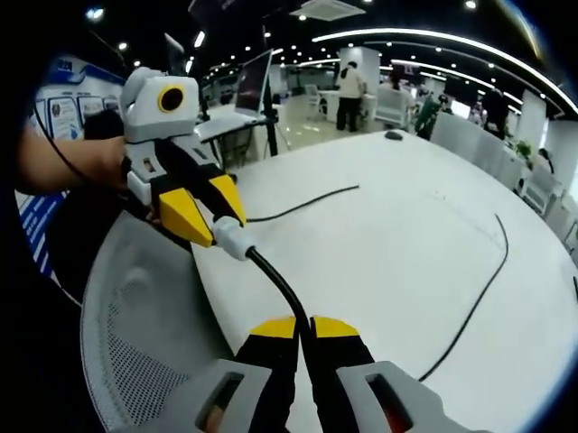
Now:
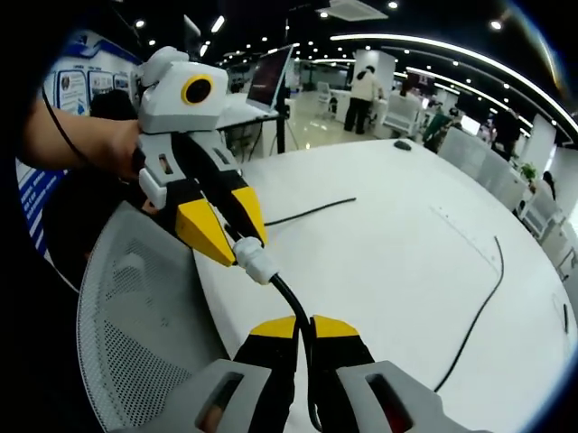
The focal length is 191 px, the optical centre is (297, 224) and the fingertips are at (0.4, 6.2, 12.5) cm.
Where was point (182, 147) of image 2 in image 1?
[164, 150]
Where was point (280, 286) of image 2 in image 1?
[264, 265]
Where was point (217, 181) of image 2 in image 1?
[196, 174]
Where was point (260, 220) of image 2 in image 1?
[238, 203]
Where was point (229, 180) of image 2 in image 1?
[207, 172]
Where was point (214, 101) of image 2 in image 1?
[188, 106]
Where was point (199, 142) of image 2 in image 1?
[179, 145]
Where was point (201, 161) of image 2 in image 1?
[182, 160]
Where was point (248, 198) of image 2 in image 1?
[225, 184]
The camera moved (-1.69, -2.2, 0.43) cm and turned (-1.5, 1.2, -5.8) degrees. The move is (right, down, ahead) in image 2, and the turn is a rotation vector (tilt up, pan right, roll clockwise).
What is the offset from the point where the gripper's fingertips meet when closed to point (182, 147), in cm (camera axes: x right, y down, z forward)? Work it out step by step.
Match in image 1: (164, 150)
Lens distortion: too large to triangulate
Depth by eye ~ 13.7 cm
Right of the camera ~ -10.1 cm
Down from the camera ~ -6.8 cm
From the fingertips = (right, down, depth) - fingertips = (-10.1, -6.8, 13.7) - (0.4, 6.2, 12.5) = (-10.5, -13.0, 1.2) cm
Between the fingers? no
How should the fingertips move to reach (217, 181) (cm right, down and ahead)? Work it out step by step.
Match in image 1: (196, 174)
Lens distortion: too large to triangulate
Depth by eye ~ 14.0 cm
Right of the camera ~ -6.4 cm
Down from the camera ~ -3.4 cm
From the fingertips = (right, down, depth) - fingertips = (-6.4, -3.4, 14.0) - (0.4, 6.2, 12.5) = (-6.8, -9.6, 1.5) cm
Between the fingers? no
